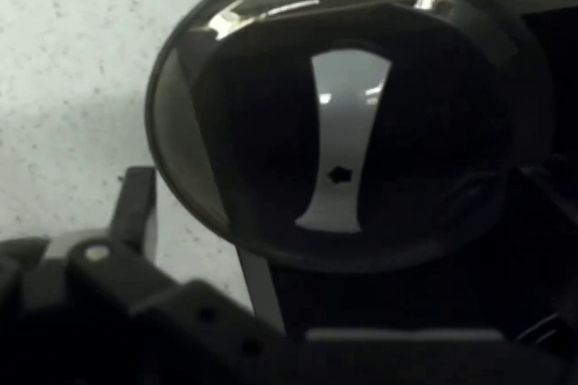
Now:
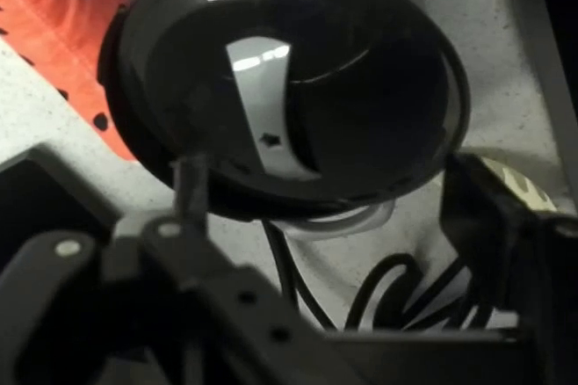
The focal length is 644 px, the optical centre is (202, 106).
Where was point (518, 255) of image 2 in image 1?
on the gripper
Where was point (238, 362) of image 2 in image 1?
on the gripper
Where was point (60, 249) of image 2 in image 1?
on the gripper
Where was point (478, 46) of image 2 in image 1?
out of view
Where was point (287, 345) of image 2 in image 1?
on the gripper
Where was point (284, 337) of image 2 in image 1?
on the gripper
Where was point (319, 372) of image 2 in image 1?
on the gripper
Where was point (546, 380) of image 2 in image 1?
on the gripper
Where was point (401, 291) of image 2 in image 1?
out of view
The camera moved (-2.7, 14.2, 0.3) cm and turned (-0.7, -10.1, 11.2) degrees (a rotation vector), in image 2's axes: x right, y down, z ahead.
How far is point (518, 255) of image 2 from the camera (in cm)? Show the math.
Same point in image 1: it moves with the camera, so can't triangulate
Estimated depth ≈ 12.3 cm
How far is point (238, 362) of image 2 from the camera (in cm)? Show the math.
Same point in image 1: it moves with the camera, so can't triangulate
Estimated depth ≈ 8.6 cm
